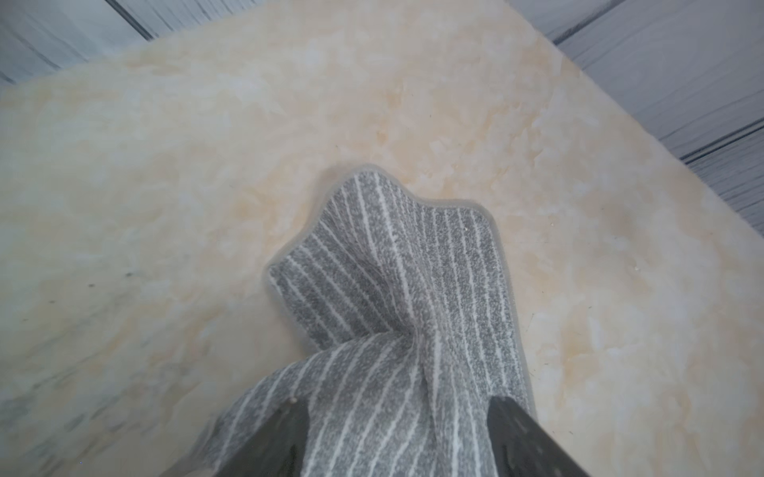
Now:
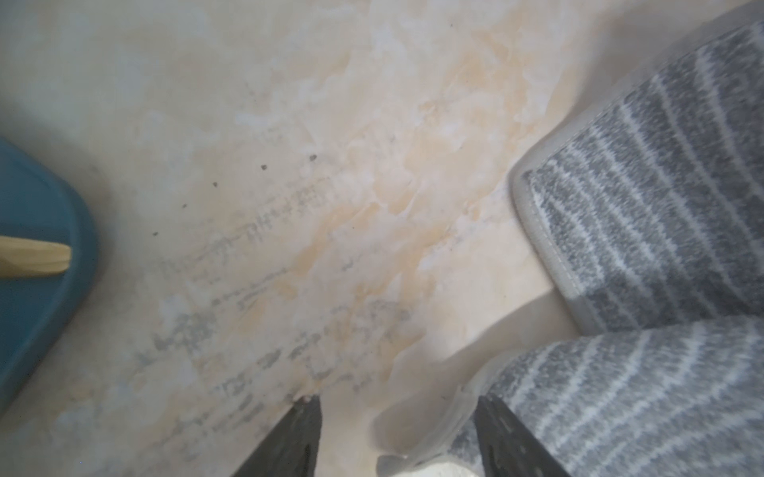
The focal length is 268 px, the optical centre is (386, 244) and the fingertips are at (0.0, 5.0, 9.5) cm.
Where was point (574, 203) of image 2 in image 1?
[296, 279]
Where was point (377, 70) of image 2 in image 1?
[179, 216]
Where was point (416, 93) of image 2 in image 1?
[204, 226]
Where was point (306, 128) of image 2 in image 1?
[126, 256]
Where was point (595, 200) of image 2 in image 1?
[316, 275]
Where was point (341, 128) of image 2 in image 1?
[150, 254]
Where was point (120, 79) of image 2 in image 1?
out of view
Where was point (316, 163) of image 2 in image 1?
[130, 278]
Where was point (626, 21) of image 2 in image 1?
[337, 173]
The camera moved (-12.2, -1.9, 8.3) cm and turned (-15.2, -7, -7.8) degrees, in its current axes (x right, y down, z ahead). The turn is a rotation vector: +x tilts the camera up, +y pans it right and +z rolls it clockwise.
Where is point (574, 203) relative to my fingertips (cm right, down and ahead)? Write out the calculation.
Match in image 1: (296, 279)
Lens distortion: small
Corrected for the turn = (296, 279) rotated by (15.2, 7, 7.8) degrees = (332, 198)
Disparity in x = 332 - 574 = -242 px
Pixels from centre = 332 - 386 = -54 px
Depth = (focal length × move right - pixels from centre × move ahead) / disparity = (268 × (-12.2) - (-54) × 8.3) / (-242) = (-3269.6 - (-448.2)) / (-242) = -2821.4 / (-242) = 11.7 cm
Right of the camera = (x - centre x) × depth / focal length = (574 - 386) × 11.7 / 268 = 8.2 cm
Down from the camera = (y - centre y) × depth / focal length = (203 - 244) × 11.7 / 268 = -1.8 cm
From the fingertips = (right, down, depth) - fingertips = (8.2, -1.8, 11.7) - (0.0, 5.0, 9.5) = (8.2, -6.8, 2.2) cm
Is that point where the fingertips would close? no
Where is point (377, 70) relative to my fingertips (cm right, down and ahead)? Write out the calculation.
Match in image 1: (179, 216)
Lens distortion: small
Corrected for the turn = (179, 216) rotated by (15.2, 7, 7.8) degrees = (224, 120)
Disparity in x = 224 - 377 = -153 px
Pixels from centre = 224 - 386 = -162 px
Depth = (focal length × move right - pixels from centre × move ahead) / disparity = (268 × (-12.2) - (-162) × 8.3) / (-153) = (-3269.6 - (-1344.6)) / (-153) = -1925 / (-153) = 12.6 cm
Right of the camera ≈ -0.4 cm
Down from the camera ≈ -7.7 cm
From the fingertips = (right, down, depth) - fingertips = (-0.4, -7.7, 12.6) - (0.0, 5.0, 9.5) = (-0.4, -12.7, 3.1) cm
Is that point where the fingertips would close? no
